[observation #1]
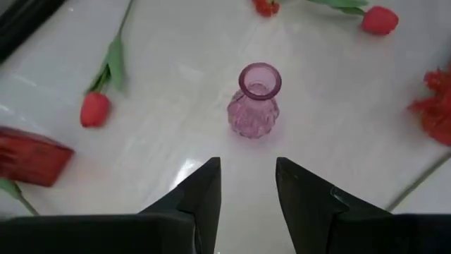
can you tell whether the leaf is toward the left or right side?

left

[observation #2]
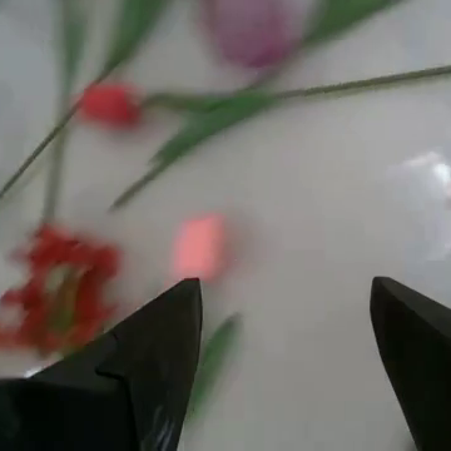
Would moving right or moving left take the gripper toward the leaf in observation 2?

right

